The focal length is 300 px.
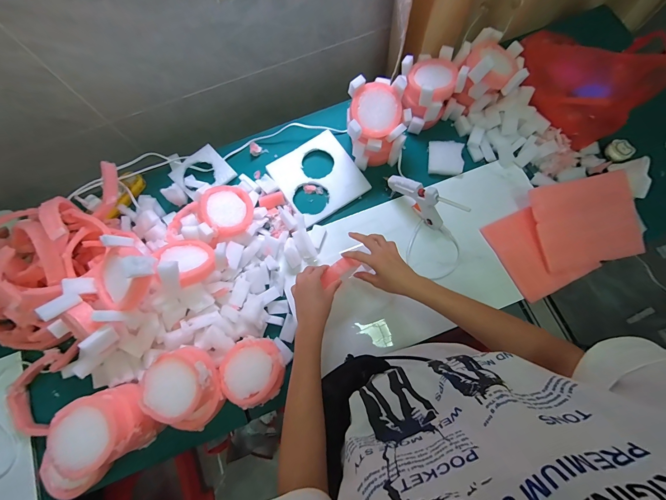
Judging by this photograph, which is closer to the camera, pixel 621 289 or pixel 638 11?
pixel 638 11

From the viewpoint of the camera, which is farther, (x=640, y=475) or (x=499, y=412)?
(x=499, y=412)

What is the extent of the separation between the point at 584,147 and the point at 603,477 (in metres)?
0.75

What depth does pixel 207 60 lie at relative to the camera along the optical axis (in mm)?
687

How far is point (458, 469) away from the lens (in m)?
0.23

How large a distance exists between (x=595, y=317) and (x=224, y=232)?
1.57 meters

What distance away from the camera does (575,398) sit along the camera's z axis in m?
0.26

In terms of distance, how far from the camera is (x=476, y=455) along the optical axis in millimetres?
237

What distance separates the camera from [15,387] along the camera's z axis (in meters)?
0.57

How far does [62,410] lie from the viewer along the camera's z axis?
0.44 meters

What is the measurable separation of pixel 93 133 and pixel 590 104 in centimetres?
110.3

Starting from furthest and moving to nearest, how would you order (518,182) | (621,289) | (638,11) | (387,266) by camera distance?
(621,289), (638,11), (518,182), (387,266)

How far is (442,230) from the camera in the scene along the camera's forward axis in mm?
649

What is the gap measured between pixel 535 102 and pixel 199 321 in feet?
2.75

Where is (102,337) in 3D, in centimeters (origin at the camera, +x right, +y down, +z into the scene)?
(-34.5, 13.1, 45.4)

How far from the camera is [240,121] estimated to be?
90.3 centimetres

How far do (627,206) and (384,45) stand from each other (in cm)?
67.6

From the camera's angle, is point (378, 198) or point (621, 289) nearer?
point (378, 198)

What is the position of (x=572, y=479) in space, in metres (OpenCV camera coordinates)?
(0.149, 0.143, 0.189)

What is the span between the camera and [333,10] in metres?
0.68

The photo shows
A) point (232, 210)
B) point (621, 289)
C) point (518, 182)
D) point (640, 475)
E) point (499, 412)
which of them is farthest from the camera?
point (621, 289)

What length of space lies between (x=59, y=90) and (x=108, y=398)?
60.9 cm

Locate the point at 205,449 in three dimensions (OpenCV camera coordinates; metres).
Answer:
(-0.515, 0.805, 1.225)
